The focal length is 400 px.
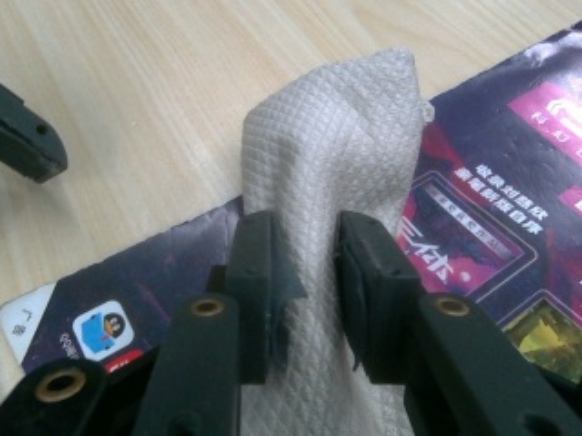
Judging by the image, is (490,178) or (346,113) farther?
(490,178)

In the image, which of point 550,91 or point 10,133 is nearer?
point 10,133

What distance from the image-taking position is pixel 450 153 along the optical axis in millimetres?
140

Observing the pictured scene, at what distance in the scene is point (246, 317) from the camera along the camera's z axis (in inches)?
2.69

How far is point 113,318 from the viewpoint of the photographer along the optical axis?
4.00 inches

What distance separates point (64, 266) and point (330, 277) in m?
0.083

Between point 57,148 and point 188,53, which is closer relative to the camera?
point 57,148

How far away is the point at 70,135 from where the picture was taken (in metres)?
0.138

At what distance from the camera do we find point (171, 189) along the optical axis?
0.131 meters

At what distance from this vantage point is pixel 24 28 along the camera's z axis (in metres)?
0.160

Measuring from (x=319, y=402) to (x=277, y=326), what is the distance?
0.054ft

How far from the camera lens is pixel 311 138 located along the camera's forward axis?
0.088 m

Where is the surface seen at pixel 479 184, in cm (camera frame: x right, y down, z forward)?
(6.3, -1.1, 13.6)

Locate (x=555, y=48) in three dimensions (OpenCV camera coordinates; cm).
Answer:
(10.8, -7.0, 16.8)

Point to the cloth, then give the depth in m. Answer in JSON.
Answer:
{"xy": [339, 153], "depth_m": 0.089}

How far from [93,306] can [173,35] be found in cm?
12.1

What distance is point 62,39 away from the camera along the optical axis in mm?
159

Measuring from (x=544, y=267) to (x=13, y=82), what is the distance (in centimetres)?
19.7
